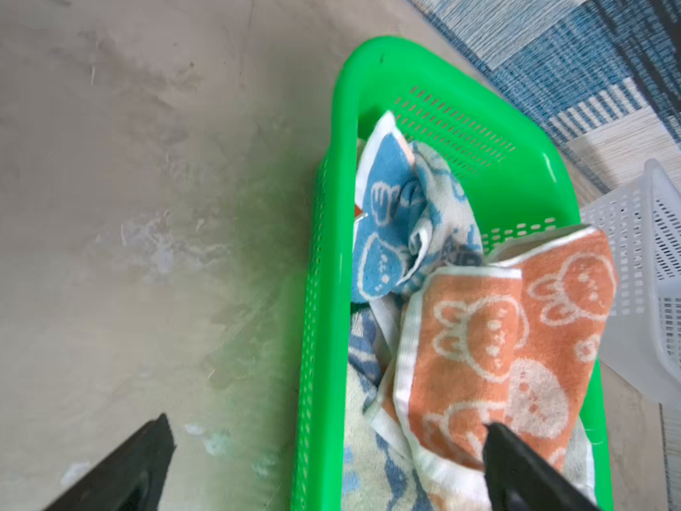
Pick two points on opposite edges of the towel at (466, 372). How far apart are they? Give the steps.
Actual size: about 13.7 cm
Edge pixels: (397, 352), (580, 406)
Size in pixels = sqrt((580 - 397)^2 + (406 - 352)^2) = 191 px
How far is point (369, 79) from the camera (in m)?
0.21
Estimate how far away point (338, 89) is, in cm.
19.8
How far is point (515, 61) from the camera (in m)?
0.46
